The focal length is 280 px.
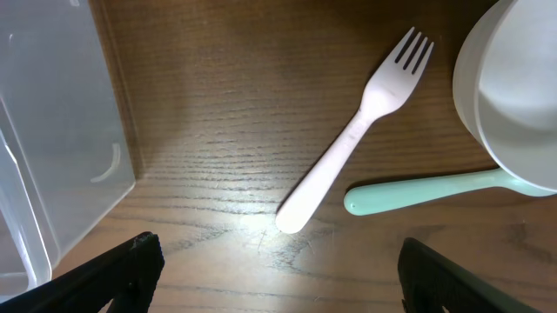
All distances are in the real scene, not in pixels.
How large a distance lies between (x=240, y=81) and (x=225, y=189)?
0.080 m

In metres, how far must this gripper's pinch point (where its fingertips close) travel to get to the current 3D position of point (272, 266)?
0.145

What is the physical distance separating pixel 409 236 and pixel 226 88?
172 millimetres

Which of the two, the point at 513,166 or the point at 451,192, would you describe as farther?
the point at 451,192

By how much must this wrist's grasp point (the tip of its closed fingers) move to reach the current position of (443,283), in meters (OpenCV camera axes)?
(0.042, -0.003, -0.025)

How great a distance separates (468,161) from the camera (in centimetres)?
19.0

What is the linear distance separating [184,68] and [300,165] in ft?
0.333

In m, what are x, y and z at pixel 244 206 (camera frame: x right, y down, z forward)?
(-0.023, 0.039, 0.213)

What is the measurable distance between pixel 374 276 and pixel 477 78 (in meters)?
0.163

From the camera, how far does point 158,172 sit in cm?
21.0

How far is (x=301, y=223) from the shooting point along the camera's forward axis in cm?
21.1

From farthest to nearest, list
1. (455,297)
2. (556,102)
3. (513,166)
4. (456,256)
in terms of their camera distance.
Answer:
(456,256) → (556,102) → (513,166) → (455,297)

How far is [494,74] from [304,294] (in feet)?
0.689

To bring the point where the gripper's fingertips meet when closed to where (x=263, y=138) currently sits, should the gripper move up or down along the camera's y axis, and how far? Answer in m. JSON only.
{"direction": "up", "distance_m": 0.046}

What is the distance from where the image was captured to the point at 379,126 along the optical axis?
187mm

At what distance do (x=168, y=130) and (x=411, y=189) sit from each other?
0.175 metres

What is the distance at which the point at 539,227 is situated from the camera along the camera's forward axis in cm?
20.2

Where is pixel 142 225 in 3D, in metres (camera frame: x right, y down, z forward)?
(-0.107, 0.057, 0.226)

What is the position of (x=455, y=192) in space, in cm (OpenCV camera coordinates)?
(12.5, 2.6, 19.5)

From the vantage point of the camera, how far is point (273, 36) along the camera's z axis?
17.5 centimetres

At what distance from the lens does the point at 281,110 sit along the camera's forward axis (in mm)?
189

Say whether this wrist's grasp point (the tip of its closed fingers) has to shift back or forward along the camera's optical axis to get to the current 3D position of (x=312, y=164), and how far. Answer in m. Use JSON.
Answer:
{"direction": "forward", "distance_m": 0.104}

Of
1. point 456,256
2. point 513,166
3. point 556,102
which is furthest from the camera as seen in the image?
point 456,256

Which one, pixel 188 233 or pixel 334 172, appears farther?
pixel 188 233

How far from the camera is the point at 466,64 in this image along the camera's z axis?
151mm

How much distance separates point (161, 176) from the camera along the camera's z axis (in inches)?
8.28
